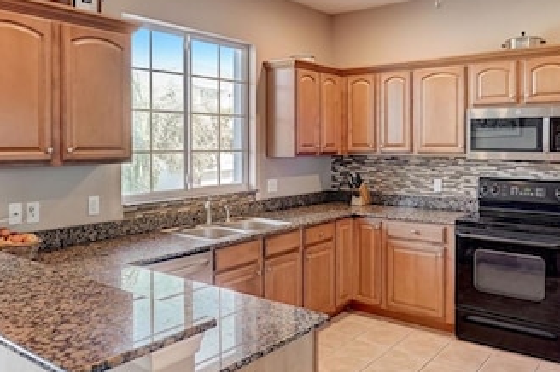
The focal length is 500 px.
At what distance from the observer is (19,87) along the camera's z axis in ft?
7.76

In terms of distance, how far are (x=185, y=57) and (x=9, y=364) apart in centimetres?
250

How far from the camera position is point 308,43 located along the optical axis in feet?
15.6

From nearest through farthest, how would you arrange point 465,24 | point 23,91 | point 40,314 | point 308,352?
1. point 40,314
2. point 308,352
3. point 23,91
4. point 465,24

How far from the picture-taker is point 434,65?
4069 mm

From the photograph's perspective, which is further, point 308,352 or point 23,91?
point 23,91

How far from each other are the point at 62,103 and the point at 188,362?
185 centimetres

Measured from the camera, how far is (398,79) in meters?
4.29

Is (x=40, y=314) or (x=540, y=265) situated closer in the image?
(x=40, y=314)

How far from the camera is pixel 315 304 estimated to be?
4042mm

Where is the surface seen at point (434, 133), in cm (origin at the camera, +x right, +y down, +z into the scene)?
(128, -44, 411)

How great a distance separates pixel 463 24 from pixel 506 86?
31.9 inches

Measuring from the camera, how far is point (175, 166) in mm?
3678

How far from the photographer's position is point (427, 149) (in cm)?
416

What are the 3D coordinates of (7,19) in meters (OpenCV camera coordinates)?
(-1.27, -0.78, 2.31)

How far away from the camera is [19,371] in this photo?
167 centimetres

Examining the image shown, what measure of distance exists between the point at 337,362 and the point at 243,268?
0.91 meters

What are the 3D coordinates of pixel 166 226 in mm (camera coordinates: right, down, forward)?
(-781, 267, 3501)

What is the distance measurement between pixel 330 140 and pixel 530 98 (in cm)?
166

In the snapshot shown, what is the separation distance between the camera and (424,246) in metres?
3.99

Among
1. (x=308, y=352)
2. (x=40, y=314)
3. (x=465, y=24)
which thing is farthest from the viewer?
(x=465, y=24)

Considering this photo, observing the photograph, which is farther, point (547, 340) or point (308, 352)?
point (547, 340)

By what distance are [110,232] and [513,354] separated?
2.85 metres
